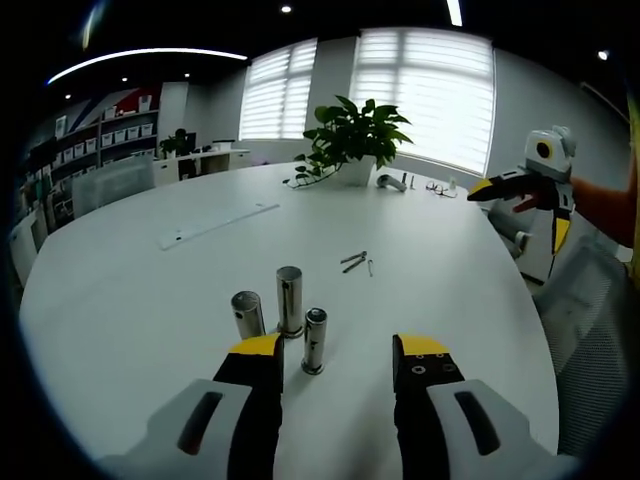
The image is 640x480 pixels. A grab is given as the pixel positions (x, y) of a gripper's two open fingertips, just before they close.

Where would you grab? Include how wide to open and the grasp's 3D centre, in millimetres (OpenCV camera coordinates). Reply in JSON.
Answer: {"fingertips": [[288, 342], [339, 347]], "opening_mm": 35, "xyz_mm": [-14, 70, 133]}

